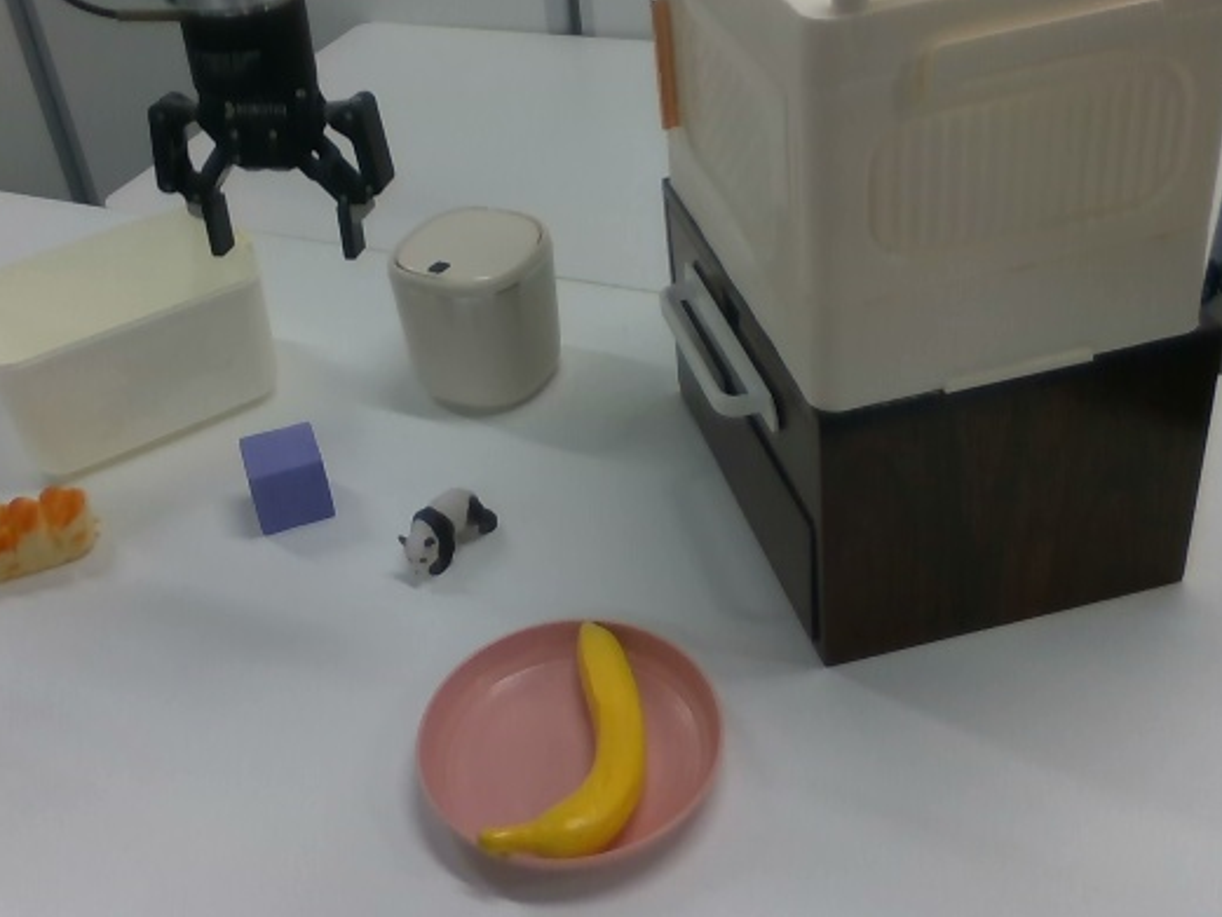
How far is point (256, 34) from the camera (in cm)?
82.2
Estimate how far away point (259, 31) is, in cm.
82.1
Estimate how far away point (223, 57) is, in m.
0.826
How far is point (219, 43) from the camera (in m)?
0.822
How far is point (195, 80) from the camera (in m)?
0.850
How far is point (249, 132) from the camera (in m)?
0.876
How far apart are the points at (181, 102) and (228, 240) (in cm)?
9.6
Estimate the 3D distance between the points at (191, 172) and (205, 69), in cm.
10.1
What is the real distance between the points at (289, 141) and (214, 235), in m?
0.095
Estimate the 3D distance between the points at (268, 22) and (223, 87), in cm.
4.8
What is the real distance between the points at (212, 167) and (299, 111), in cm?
7.1
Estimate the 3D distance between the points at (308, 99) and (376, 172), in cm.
5.9
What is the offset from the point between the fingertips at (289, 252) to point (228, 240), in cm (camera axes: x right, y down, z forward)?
-4.2, -0.8, 1.1
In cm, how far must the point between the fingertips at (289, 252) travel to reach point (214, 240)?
4.9
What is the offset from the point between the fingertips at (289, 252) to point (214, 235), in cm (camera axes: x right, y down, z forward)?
-4.8, -1.0, -0.5
